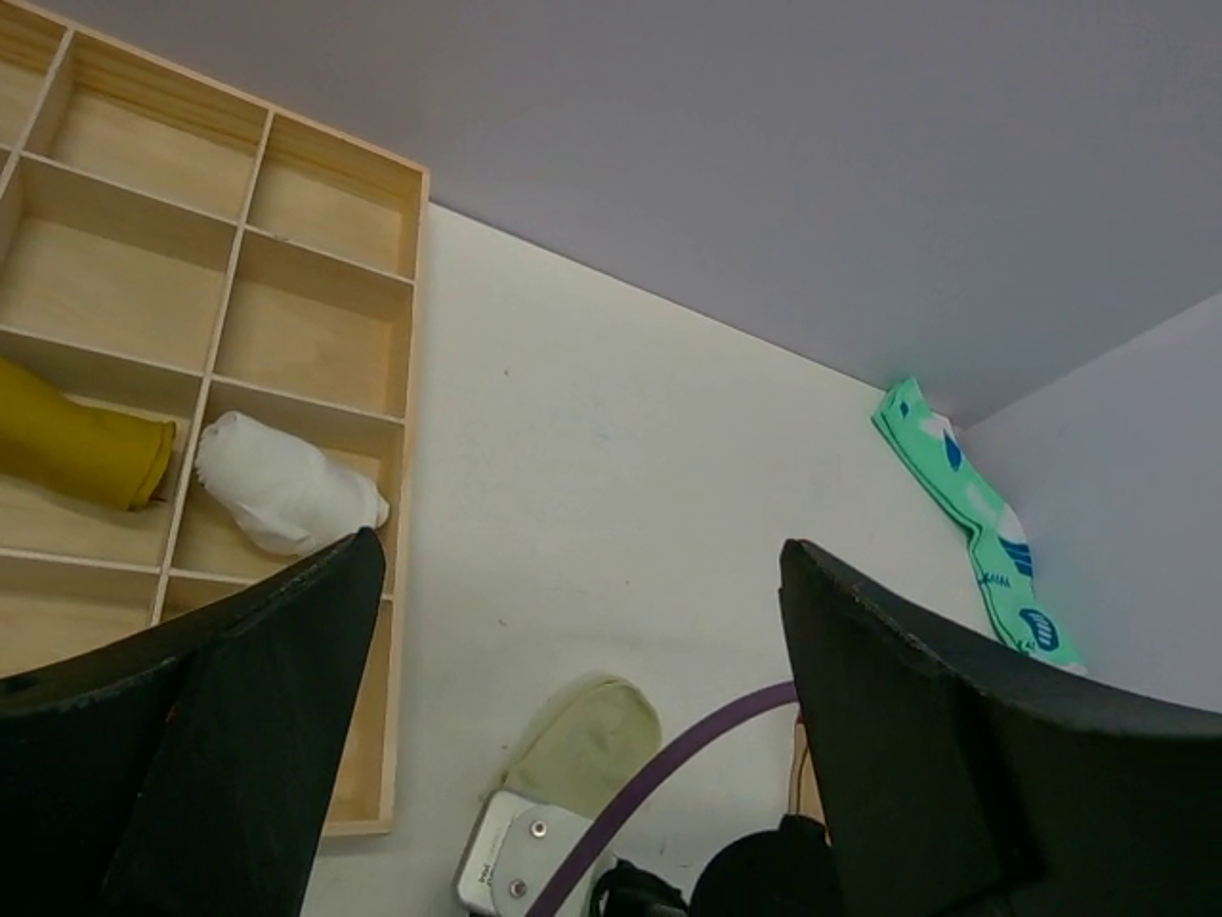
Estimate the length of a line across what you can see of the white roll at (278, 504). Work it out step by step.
True size ~ 5.9 cm
Edges: (256, 542), (313, 445)
Apparent size = sqrt((313 - 256)**2 + (542 - 445)**2) = 113 px
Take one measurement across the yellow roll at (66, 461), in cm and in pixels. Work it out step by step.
True size ~ 4.4 cm
Edges: (55, 492), (88, 406)
Apparent size = sqrt((88 - 55)**2 + (492 - 406)**2) = 92 px
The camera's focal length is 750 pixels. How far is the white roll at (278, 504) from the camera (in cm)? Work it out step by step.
Depth = focal length * true size / apparent size = 750 * 5.9 / 113 = 39.2 cm
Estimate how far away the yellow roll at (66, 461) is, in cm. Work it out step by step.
Depth = focal length * true size / apparent size = 750 * 4.4 / 92 = 35.9 cm
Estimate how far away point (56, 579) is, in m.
0.33
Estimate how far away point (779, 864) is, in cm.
23.6
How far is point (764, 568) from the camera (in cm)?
63.0
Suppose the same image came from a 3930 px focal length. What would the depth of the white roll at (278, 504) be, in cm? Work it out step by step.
Depth = focal length * true size / apparent size = 3930 * 5.9 / 113 = 205.2 cm
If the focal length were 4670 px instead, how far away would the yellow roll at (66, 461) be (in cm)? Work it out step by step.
Depth = focal length * true size / apparent size = 4670 * 4.4 / 92 = 223.3 cm
